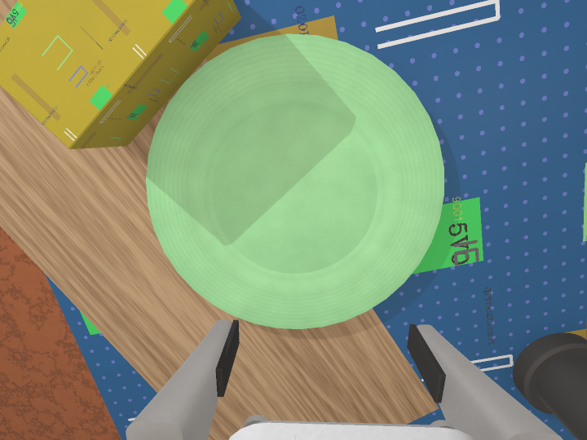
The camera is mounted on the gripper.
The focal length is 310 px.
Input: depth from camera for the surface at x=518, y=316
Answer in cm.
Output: About 32.3 centimeters.
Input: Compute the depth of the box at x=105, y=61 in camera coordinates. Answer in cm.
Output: About 19.4 centimeters.
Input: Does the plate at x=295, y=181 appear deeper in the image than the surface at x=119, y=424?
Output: No.
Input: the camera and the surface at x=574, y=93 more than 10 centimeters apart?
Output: Yes.
